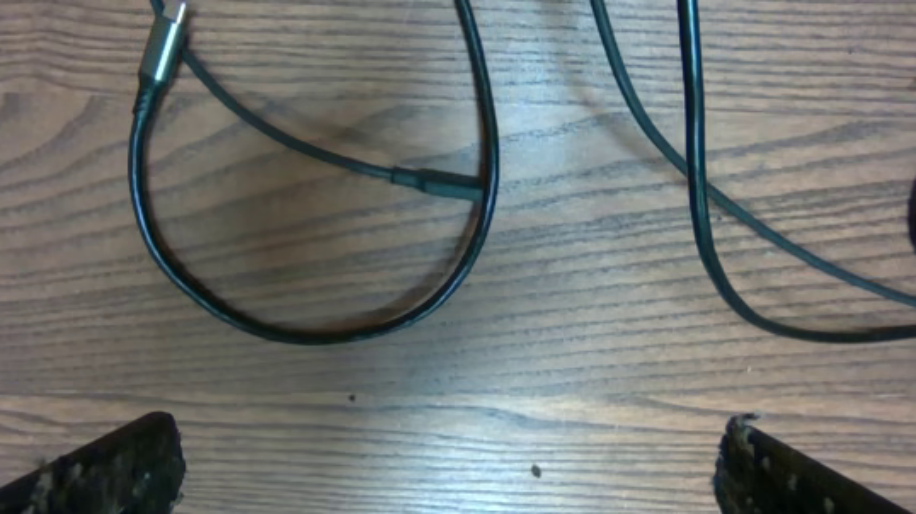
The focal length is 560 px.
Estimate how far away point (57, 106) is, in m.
0.204
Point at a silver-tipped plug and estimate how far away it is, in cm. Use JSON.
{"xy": [169, 28], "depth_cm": 18.9}
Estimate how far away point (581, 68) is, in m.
0.209
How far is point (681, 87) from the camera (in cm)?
21.2
